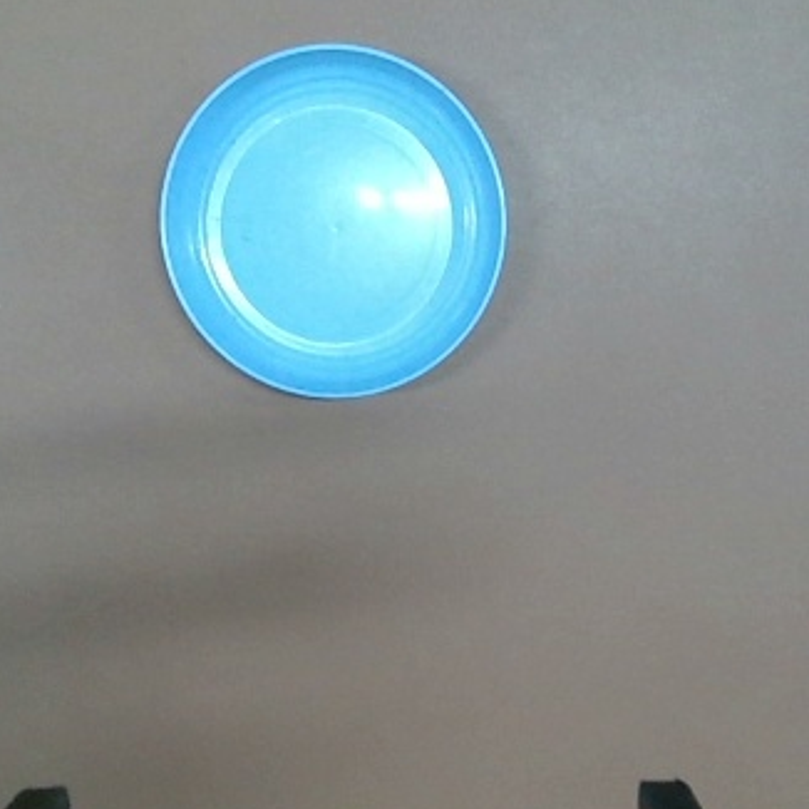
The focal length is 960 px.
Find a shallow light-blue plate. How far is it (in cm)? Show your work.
Pixel: (333, 222)
Edges: (333, 45), (333, 395)
Size in the image = 395 - 45 = 350 px
Actual size ≈ 19.6 cm
Depth = focal length × actual size / size in the image = 960 × 19.6 / 350 = 53.8 cm
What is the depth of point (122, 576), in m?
0.61
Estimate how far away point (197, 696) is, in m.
0.62
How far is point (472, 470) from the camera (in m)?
0.59
